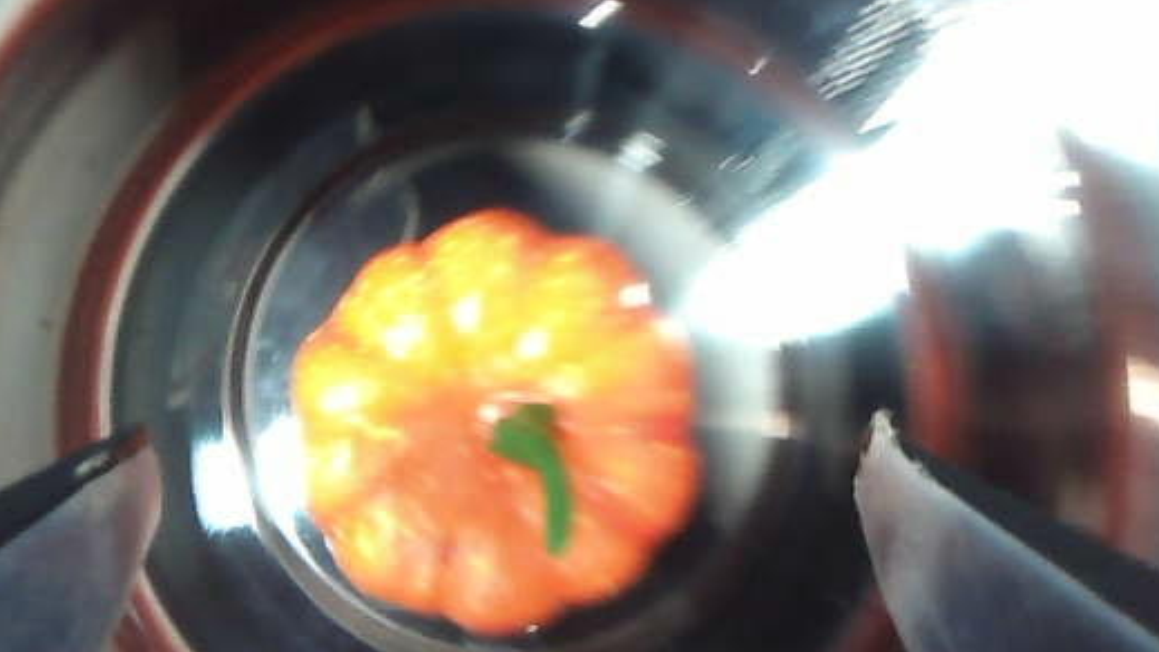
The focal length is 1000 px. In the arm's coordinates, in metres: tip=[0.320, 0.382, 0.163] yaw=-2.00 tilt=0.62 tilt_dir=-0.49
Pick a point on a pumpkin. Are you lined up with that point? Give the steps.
Pumpkin: at (494, 420)
Where the gripper would land, going straight down: (494, 471)
Error right in the image ~ 0.000 m
Error up in the image ~ 0.010 m
Image right, in the arm's axes = (cos(yaw), sin(yaw)) = (cos(-2.00), sin(-2.00)) = (-0.416, -0.909)
Image up, in the arm's axes = (-sin(yaw), cos(yaw)) = (0.909, -0.416)
Move = error right * image right + error up * image up = 0.000 * (-0.416, -0.909) + 0.010 * (0.909, -0.416) = (0.009, -0.004) m
Target = tip + move = (0.320, 0.382) + (0.009, -0.004) = (0.329, 0.378) m
Distance to move = sqrt(0.009**2 + (-0.004)**2) = 0.010 m
Lined up (within 0.02 m)? 0.010 < 0.02, so yes
